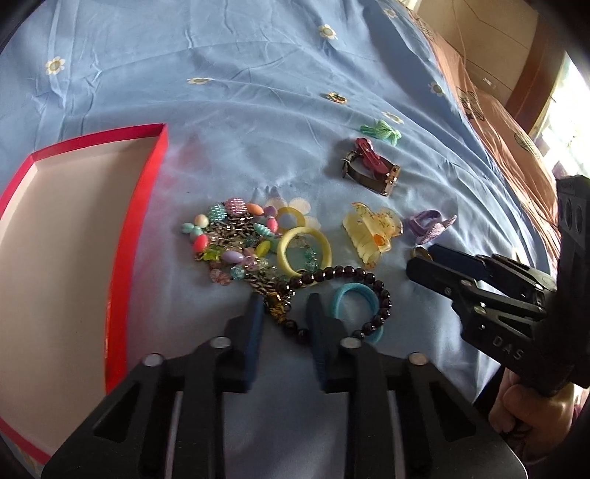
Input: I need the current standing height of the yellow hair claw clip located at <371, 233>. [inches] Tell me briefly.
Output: I'd say 0.7 in.
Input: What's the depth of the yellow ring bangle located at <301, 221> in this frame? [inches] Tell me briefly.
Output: I'd estimate 6.6 in.
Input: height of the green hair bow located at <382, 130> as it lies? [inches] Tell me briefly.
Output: It's 1.2 in tall.
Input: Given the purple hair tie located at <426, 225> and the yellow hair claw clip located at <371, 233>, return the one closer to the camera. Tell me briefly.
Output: The nearer one is the yellow hair claw clip.
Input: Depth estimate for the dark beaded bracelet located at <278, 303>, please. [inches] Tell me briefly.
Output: Maybe 4.8 in.
